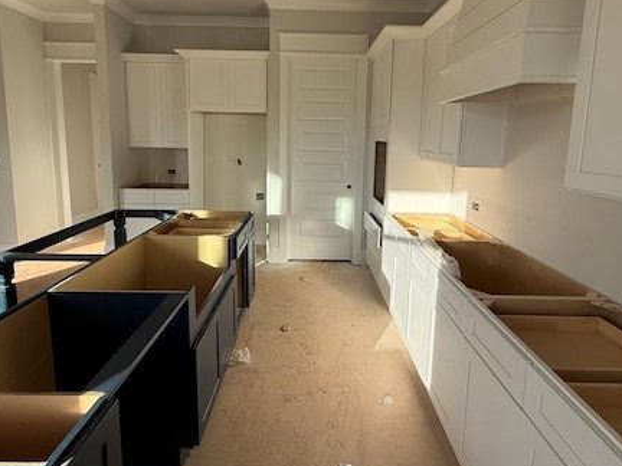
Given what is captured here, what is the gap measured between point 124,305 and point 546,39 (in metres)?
2.02

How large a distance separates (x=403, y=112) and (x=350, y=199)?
1.33 meters

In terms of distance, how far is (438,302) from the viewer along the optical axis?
78.1 inches

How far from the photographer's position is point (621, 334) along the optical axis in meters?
1.45

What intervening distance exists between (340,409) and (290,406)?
0.95 ft

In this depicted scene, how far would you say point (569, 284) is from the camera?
177 centimetres

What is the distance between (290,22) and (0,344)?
374cm

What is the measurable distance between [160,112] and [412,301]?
151 inches

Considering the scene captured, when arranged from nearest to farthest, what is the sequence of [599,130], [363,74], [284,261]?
[599,130], [363,74], [284,261]

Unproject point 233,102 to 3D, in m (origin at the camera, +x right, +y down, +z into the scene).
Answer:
(-0.90, -1.55, 4.10)

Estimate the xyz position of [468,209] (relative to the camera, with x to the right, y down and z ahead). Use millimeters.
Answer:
(1269, -209, 2880)

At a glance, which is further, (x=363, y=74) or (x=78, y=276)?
(x=363, y=74)

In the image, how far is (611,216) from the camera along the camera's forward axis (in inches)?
61.3

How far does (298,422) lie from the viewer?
2.11 meters

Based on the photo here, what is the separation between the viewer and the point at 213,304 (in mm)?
2021

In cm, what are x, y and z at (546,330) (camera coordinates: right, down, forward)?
(99, 39, 156)

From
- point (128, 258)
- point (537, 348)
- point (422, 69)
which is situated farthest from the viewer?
point (422, 69)

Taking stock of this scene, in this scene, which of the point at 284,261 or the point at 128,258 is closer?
the point at 128,258

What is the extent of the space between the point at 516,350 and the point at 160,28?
510 centimetres

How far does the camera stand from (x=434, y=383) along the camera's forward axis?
206cm

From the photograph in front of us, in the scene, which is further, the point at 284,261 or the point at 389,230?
the point at 284,261

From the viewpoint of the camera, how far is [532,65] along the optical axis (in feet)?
4.17

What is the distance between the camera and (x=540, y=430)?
1148 mm
